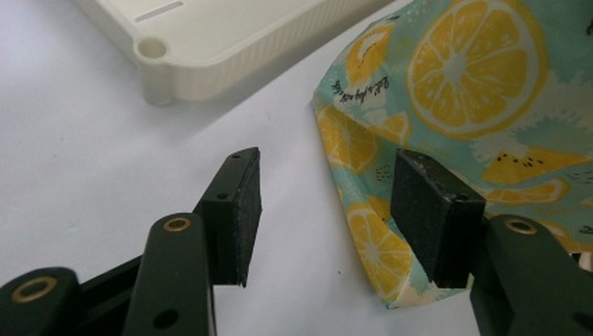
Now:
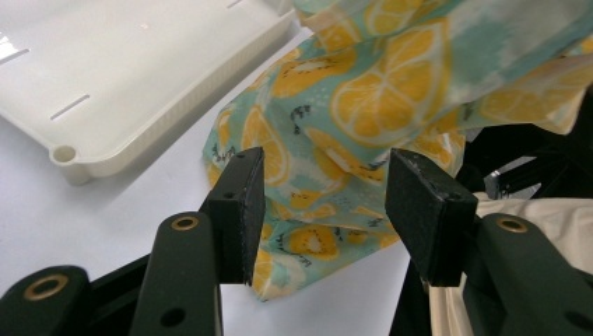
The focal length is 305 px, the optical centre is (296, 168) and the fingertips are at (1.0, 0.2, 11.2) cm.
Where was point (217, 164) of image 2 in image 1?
[340, 105]
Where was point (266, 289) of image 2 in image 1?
[402, 291]
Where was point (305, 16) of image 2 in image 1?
out of view
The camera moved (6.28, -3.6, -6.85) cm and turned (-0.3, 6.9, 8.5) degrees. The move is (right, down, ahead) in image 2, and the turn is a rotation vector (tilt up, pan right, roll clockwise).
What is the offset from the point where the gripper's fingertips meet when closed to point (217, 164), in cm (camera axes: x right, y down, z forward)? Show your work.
In image 1: (340, 105)
Lens distortion: small
With the camera's turn undone = (340, 105) rotated by (0.3, -6.9, -8.5) degrees = (293, 101)
Disparity in x = 293 - 217 = 76 px
Pixels from centre = 293 - 296 = -3 px
Depth = (focal length * move right - pixels from centre * move ahead) / disparity = (305 * 6.28 - (-3) * (-6.85)) / 76 = (1915.4 - 20.55) / 76 = 1894.85 / 76 = 24.9 cm
Right of the camera = (x - centre x) * depth / focal length = (217 - 296) * 24.9 / 305 = -6.4 cm
Down from the camera = (y - centre y) * depth / focal length = (164 - 168) * 24.9 / 305 = -0.3 cm
Offset = (right, down, depth) - fingertips = (-6.4, -0.3, 24.9) - (1.0, 0.2, 11.2) = (-7.4, -0.5, 13.7) cm
Would closing now pinch that exact spot? no
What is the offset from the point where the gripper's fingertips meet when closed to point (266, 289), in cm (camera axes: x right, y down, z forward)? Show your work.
In image 1: (402, 291)
Lens distortion: small
With the camera's turn undone = (402, 291) rotated by (0.3, -6.9, -8.5) degrees = (378, 271)
Disparity in x = 378 - 266 = 112 px
Pixels from centre = 378 - 296 = 82 px
Depth = (focal length * move right - pixels from centre * move ahead) / disparity = (305 * 6.28 - 82 * (-6.85)) / 112 = (1915.4 - (-561.7)) / 112 = 2477.1 / 112 = 22.1 cm
Right of the camera = (x - centre x) * depth / focal length = (266 - 296) * 22.1 / 305 = -2.2 cm
Down from the camera = (y - centre y) * depth / focal length = (289 - 168) * 22.1 / 305 = 8.8 cm
Offset = (right, down, depth) - fingertips = (-2.2, 8.8, 22.1) - (1.0, 0.2, 11.2) = (-3.2, 8.6, 10.9) cm
Would closing now pinch that exact spot? no
